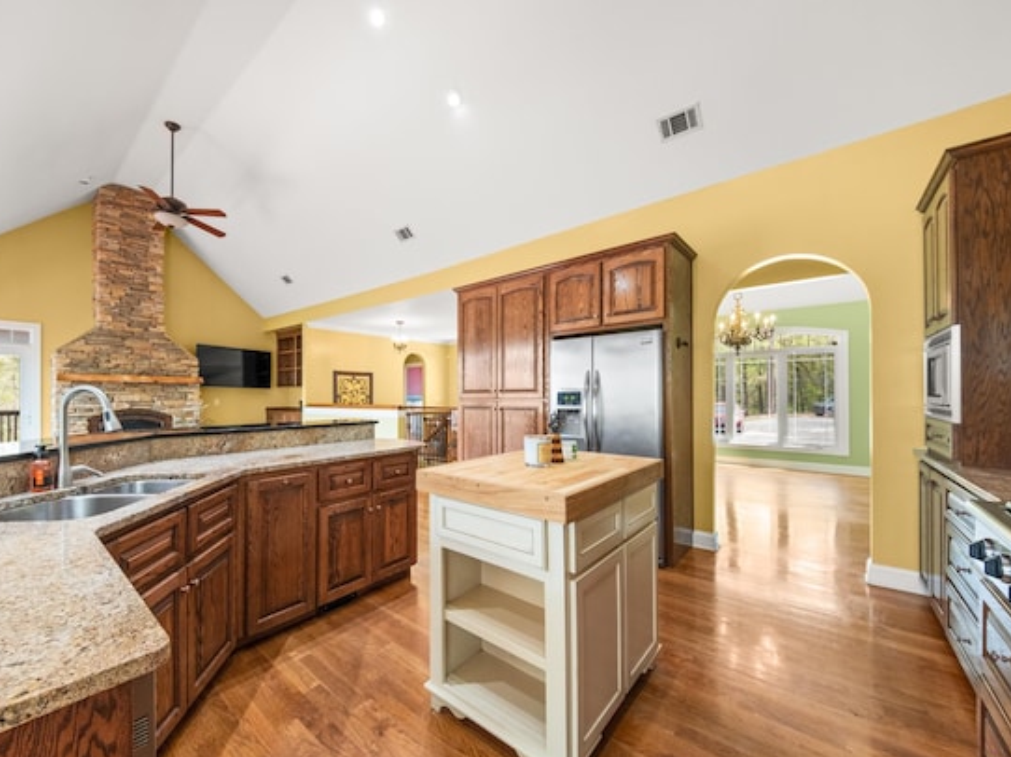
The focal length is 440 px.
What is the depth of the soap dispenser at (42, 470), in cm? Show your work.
Endpoints: (41, 443), (41, 491)
Real span ~ 19.1 cm
Span in the image = 491 - 443 = 48 px
Depth = focal length * real span / span in the image = 440 * 19.1 / 48 = 175.1 cm
